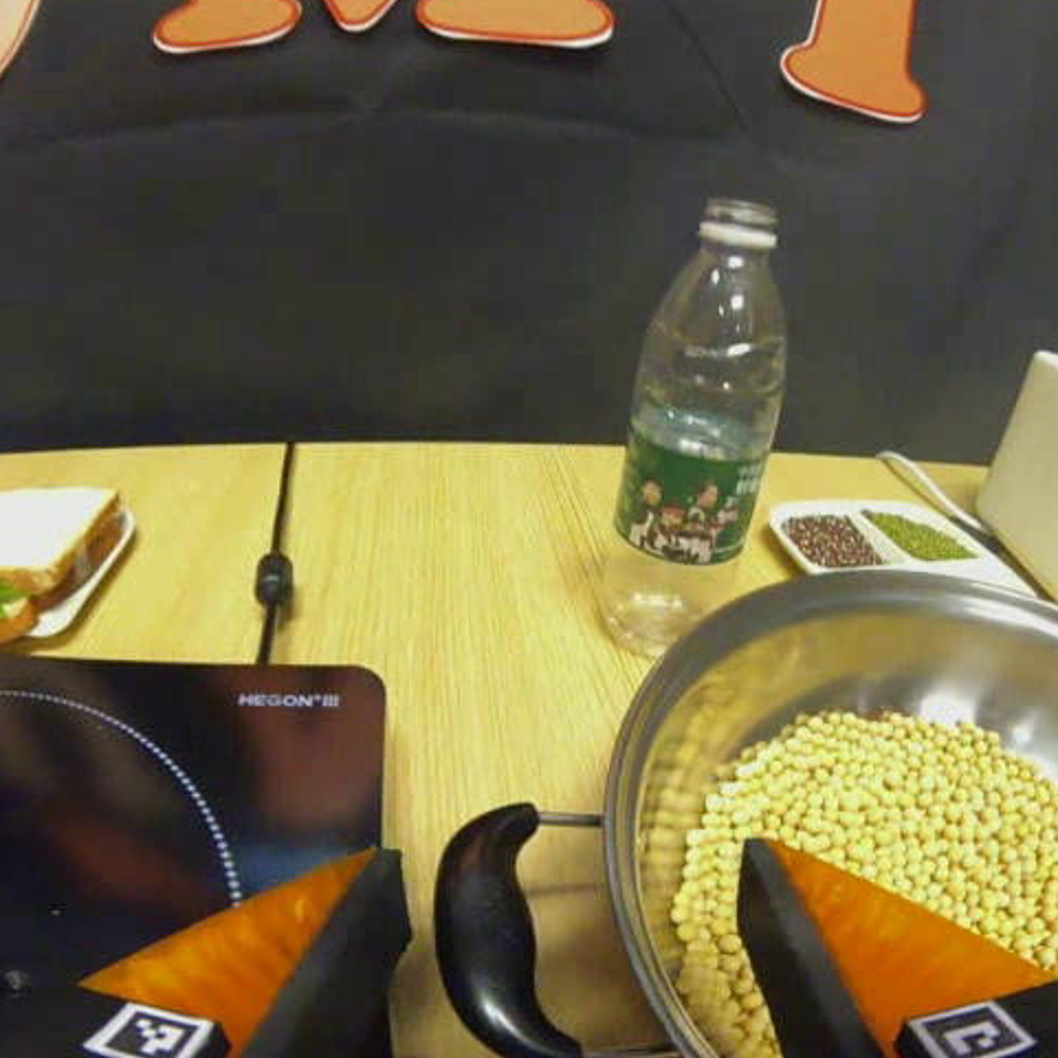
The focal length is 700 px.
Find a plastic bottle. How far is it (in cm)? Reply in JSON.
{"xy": [700, 427], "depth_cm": 24.5}
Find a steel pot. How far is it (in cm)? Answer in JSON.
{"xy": [988, 619], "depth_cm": 23.5}
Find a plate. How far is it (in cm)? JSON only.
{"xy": [86, 586], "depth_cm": 27.4}
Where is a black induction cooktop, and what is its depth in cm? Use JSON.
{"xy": [9, 812], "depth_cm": 13.2}
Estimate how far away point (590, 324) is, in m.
0.53
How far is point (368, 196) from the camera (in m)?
0.43
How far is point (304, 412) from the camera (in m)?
0.53
